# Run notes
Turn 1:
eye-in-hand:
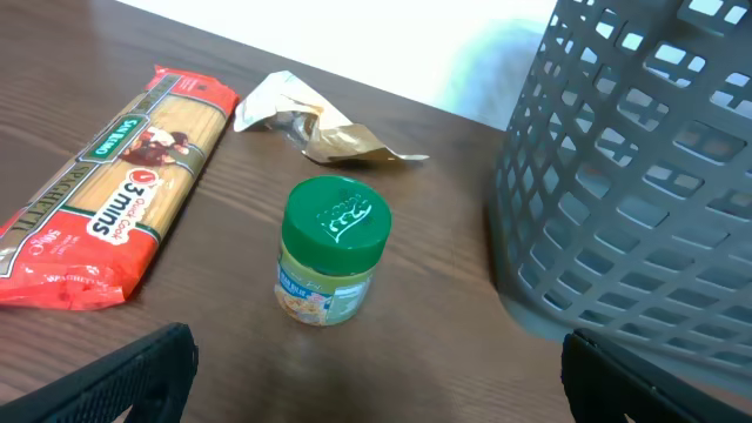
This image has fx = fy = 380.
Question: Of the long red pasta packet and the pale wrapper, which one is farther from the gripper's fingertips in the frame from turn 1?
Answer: pale wrapper

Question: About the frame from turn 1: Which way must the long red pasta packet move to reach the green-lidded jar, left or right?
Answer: right

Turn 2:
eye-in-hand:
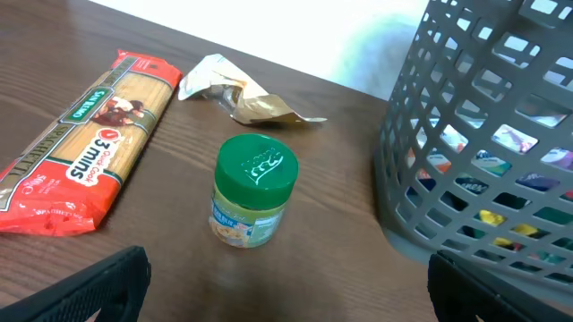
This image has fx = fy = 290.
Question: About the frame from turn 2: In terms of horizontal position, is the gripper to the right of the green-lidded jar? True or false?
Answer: true

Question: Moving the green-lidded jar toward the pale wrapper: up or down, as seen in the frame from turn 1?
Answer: up

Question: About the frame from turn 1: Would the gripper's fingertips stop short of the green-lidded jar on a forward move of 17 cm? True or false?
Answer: false

